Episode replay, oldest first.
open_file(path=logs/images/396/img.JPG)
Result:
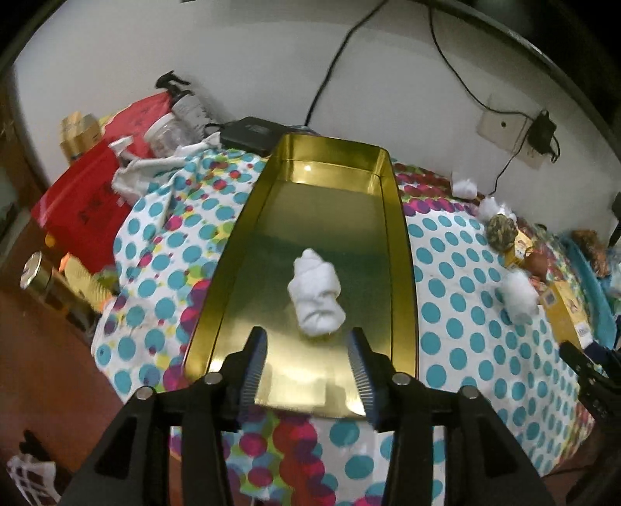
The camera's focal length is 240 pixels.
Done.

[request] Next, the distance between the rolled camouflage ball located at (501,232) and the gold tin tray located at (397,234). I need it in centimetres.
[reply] 19.6 cm
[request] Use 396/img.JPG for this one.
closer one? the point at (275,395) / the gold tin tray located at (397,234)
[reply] the point at (275,395)
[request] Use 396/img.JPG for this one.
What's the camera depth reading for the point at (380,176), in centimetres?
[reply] 32.9 cm
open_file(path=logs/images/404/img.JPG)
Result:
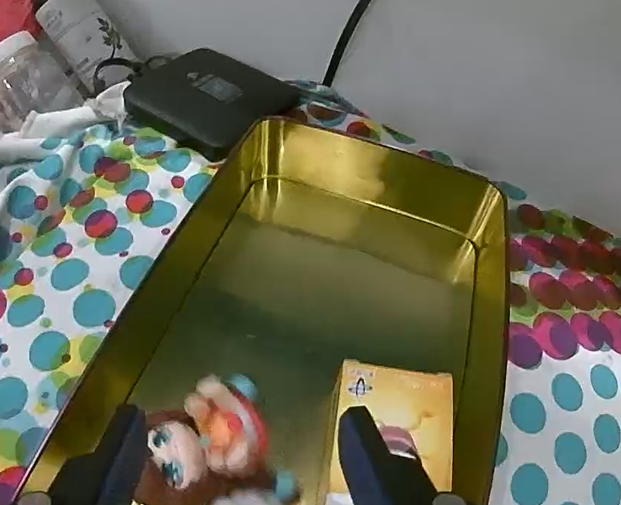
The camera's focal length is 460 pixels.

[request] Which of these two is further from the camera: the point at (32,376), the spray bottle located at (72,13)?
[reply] the spray bottle located at (72,13)
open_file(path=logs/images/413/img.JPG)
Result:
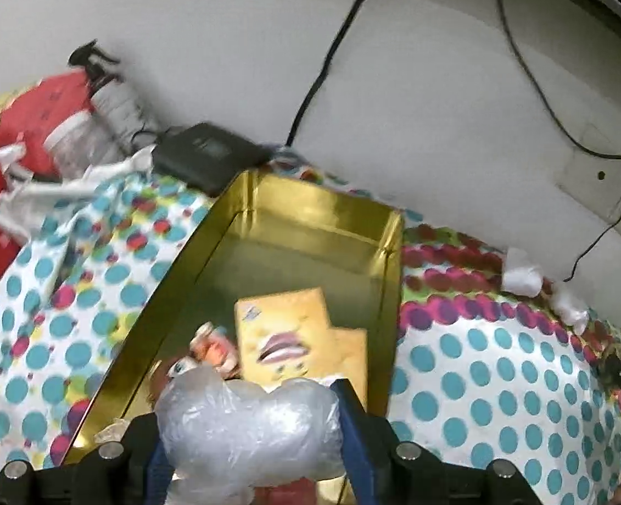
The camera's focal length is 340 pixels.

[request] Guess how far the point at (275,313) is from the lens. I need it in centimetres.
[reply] 18.9 cm
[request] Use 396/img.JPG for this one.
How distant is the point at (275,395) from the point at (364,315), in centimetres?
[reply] 10.5 cm
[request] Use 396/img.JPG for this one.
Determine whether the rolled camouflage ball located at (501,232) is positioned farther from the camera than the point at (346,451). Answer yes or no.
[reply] yes
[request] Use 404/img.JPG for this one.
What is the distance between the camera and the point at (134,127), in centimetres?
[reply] 32.2 cm
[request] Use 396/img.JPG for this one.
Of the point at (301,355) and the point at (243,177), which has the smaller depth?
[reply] the point at (301,355)
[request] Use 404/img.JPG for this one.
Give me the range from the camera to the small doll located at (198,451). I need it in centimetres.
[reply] 15.1 cm
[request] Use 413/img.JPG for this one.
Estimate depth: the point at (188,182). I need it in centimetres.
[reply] 34.1 cm
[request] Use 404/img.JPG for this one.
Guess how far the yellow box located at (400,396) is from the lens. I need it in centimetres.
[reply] 17.9 cm
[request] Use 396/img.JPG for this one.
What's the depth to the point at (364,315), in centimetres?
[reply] 21.2 cm
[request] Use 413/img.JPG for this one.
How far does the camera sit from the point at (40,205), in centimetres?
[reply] 28.3 cm
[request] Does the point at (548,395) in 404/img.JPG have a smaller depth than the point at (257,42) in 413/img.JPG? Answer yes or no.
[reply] yes
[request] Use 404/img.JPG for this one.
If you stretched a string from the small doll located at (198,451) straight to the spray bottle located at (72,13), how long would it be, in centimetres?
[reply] 37.4 cm
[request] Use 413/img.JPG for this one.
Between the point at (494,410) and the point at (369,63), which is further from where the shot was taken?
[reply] the point at (369,63)
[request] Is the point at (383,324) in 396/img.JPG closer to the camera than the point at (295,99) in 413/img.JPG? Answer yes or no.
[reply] yes
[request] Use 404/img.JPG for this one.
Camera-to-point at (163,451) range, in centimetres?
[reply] 14.8 cm
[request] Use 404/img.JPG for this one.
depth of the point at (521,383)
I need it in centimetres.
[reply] 23.2 cm
